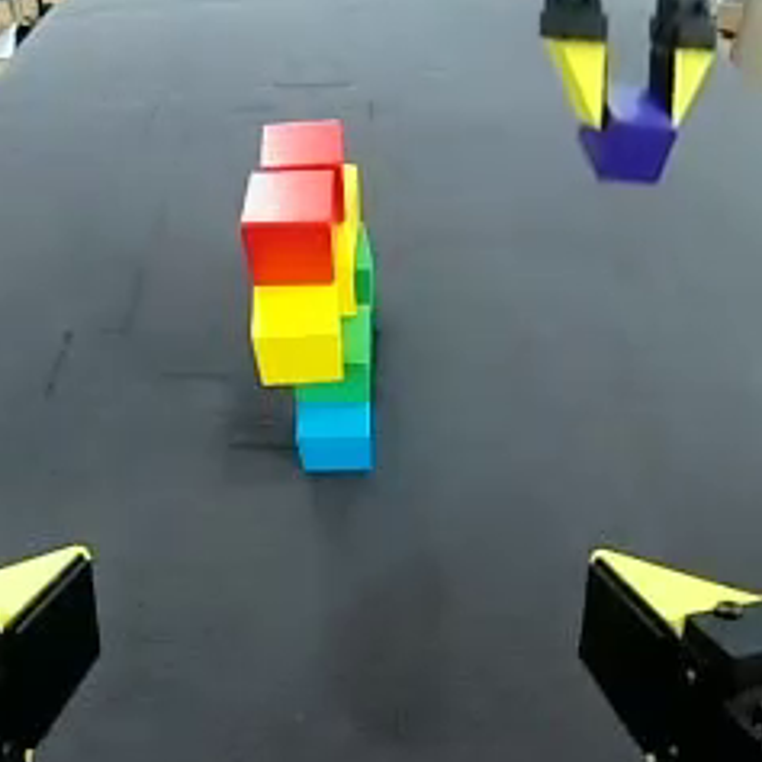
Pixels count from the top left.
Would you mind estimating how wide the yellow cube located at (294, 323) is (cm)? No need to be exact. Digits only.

3

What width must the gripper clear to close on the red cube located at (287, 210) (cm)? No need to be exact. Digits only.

3

